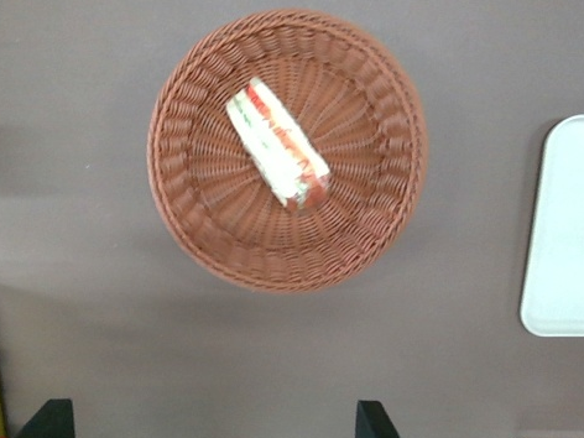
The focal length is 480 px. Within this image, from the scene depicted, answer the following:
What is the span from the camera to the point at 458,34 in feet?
1.812

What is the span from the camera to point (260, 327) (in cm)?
60.2

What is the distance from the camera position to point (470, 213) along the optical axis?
588 mm

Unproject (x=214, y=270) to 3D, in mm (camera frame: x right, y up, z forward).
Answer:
(-88, -58, 534)

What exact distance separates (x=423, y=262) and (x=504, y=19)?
0.922 ft

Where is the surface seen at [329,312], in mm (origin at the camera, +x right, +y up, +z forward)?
(47, -118, 602)

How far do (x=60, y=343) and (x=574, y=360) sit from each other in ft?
2.181

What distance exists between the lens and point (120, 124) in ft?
1.809

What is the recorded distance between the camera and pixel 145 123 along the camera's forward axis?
55.3 cm

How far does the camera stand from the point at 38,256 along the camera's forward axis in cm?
57.4

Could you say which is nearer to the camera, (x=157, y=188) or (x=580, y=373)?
(x=157, y=188)

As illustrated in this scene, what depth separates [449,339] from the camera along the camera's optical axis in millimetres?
616

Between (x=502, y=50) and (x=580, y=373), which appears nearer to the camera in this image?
(x=502, y=50)

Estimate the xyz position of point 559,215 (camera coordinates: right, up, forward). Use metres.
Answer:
(0.315, 0.002, 0.591)

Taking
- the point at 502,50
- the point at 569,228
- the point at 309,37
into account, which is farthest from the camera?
the point at 569,228

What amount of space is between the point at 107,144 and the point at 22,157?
104 mm

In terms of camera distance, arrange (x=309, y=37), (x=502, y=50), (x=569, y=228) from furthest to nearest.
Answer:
(x=569, y=228), (x=502, y=50), (x=309, y=37)

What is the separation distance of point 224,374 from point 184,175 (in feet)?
0.866

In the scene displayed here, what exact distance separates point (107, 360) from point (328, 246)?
0.325 metres

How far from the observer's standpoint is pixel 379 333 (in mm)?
610

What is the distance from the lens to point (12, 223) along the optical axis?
0.565 m

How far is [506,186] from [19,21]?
23.09 inches

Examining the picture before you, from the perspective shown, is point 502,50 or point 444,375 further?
point 444,375
